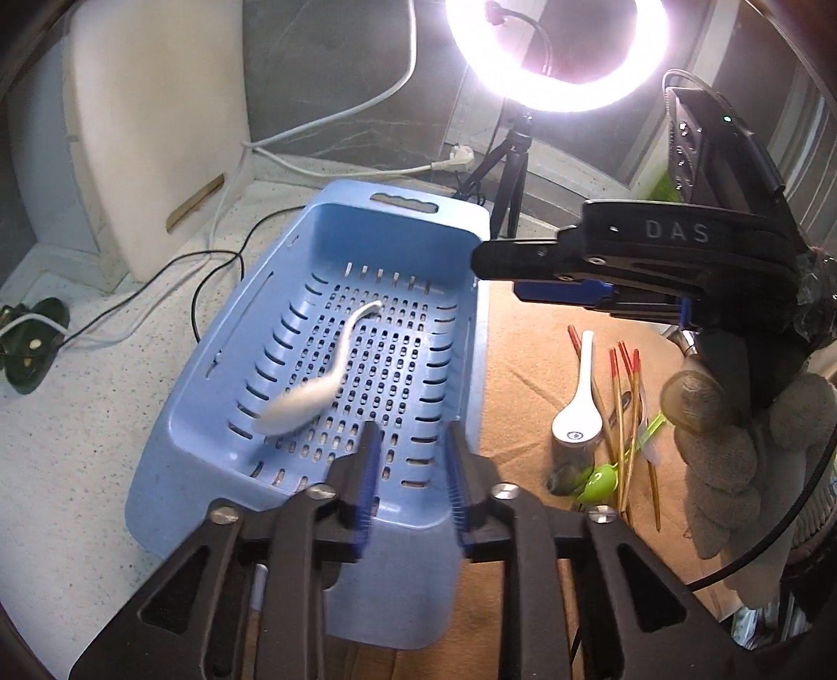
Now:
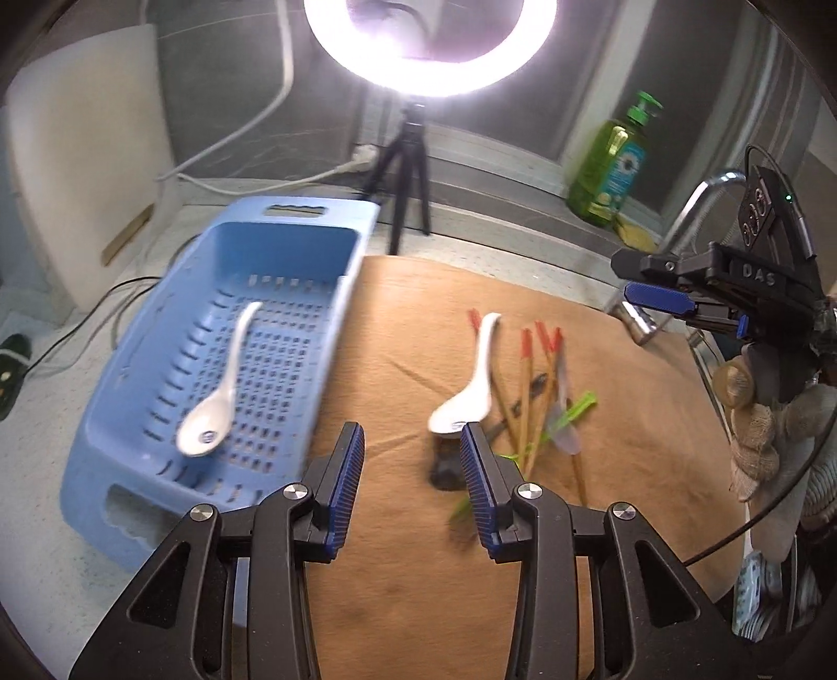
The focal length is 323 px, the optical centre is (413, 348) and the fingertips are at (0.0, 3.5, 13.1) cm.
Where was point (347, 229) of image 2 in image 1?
[464, 230]
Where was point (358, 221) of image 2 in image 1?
[474, 223]
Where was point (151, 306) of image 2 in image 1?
[252, 284]
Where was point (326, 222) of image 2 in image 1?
[441, 220]
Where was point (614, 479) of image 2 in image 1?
[679, 491]
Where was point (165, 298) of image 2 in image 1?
[265, 277]
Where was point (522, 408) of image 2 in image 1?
[616, 422]
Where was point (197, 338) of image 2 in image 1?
[292, 325]
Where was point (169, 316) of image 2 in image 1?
[267, 297]
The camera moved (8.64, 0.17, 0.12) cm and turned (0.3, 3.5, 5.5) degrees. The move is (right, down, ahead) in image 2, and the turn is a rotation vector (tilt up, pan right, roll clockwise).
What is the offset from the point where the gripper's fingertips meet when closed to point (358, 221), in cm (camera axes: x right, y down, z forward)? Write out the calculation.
Same point in image 1: (474, 223)
Lens distortion: too large to triangulate
Estimated depth ~ 30.4 cm
Right of the camera ~ -5.5 cm
Down from the camera ~ -12.8 cm
Offset = (right, down, depth) - fingertips = (-5.5, -12.8, 30.4) - (0.0, 3.5, 13.1) = (-5.5, -16.3, 17.3) cm
Between the fingers? no
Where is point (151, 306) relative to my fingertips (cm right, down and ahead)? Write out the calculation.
Same point in image 1: (252, 284)
Lens distortion: too large to triangulate
Estimated depth ~ 20.6 cm
Right of the camera ~ -22.2 cm
Down from the camera ~ -3.6 cm
Offset = (right, down, depth) - fingertips = (-22.2, -3.6, 20.6) - (0.0, 3.5, 13.1) = (-22.2, -7.1, 7.5) cm
Between the fingers? no
